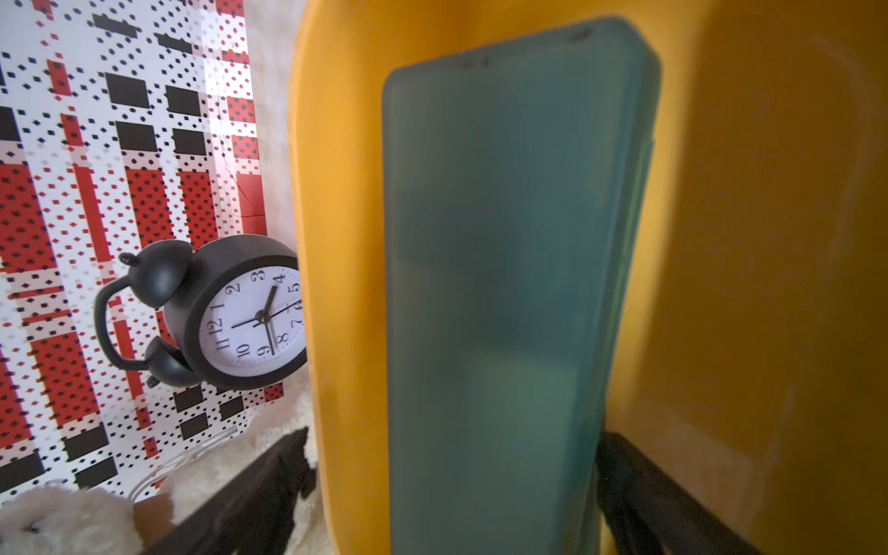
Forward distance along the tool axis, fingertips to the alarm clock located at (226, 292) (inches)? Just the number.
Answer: 3.6
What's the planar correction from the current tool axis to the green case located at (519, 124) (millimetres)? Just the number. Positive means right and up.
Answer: (+15, +85)
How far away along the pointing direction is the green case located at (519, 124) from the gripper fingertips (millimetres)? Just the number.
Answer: 13
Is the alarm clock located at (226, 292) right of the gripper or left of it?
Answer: left
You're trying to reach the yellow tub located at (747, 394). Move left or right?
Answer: right
